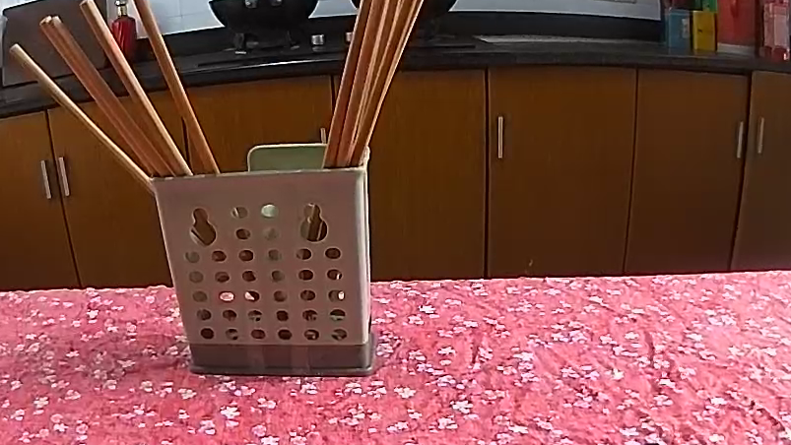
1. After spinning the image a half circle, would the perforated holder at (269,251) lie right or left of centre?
right
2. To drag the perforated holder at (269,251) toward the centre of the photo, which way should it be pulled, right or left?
right
